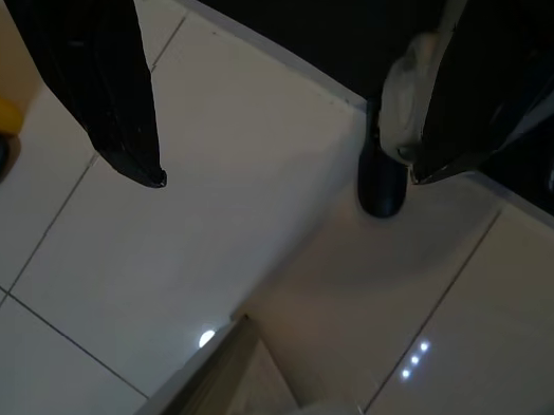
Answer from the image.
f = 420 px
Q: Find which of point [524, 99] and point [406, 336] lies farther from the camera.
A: point [406, 336]
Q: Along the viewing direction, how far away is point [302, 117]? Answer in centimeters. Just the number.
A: 70.9
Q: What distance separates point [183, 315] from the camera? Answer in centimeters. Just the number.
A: 69.5
